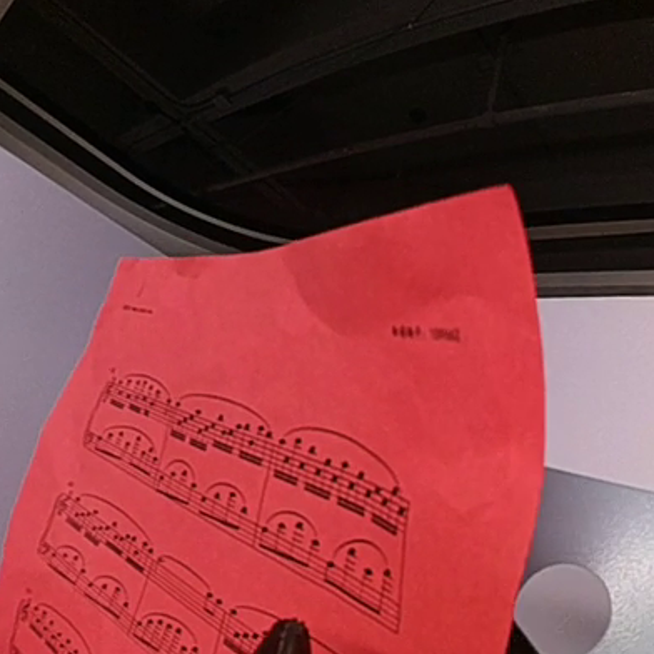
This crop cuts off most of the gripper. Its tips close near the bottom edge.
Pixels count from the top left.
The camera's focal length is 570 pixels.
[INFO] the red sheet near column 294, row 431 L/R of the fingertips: Left
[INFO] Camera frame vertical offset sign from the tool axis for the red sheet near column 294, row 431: Up
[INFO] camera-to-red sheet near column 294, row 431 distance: 13 cm
